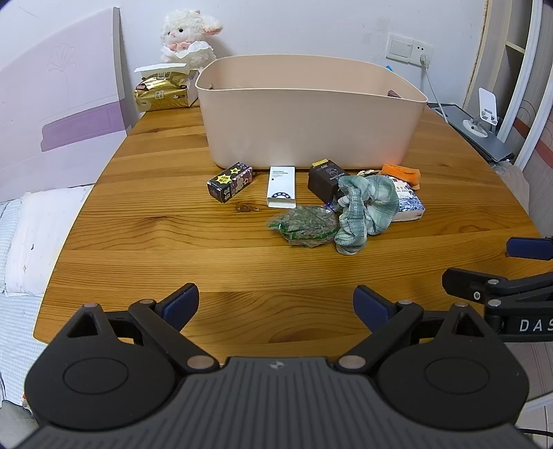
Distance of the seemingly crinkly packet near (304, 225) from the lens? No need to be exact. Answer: 24 cm.
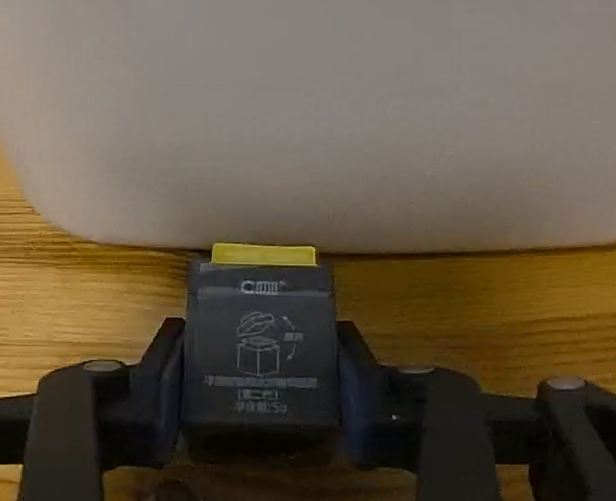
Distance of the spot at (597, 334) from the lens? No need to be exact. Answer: 19 cm.
